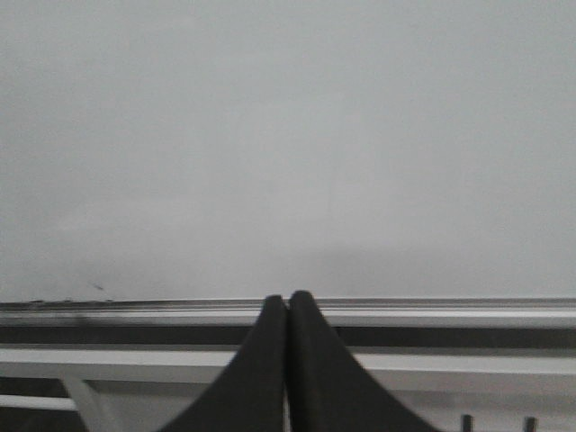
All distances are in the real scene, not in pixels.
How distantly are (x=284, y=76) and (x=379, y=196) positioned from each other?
78 mm

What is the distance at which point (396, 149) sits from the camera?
0.720ft

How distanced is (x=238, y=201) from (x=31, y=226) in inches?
5.78

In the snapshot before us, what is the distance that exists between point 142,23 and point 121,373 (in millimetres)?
251

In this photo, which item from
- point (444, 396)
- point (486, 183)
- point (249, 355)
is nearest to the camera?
point (249, 355)

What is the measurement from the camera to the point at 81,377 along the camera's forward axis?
0.349 metres

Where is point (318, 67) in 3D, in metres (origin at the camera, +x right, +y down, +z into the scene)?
(0.013, -0.066, 0.209)

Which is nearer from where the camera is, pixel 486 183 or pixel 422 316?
pixel 486 183

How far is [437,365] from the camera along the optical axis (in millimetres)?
276

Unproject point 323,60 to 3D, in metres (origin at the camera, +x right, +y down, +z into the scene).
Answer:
(0.015, -0.069, 0.208)

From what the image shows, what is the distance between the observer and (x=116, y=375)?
0.338 meters

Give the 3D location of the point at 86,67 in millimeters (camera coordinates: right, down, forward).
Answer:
(-107, -72, 232)

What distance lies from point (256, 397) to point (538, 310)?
22.4cm

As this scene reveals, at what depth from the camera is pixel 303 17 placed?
7.91 inches

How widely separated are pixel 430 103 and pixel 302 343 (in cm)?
15.5

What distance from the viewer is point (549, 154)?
0.677 feet

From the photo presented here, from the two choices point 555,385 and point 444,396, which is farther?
point 444,396

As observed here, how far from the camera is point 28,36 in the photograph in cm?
23.2

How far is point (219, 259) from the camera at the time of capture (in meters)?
0.271

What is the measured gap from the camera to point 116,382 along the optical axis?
13.92 inches

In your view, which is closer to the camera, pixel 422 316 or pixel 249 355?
pixel 249 355

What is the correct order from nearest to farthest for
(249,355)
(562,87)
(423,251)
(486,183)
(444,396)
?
(249,355), (562,87), (486,183), (423,251), (444,396)

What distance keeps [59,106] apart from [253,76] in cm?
11.3
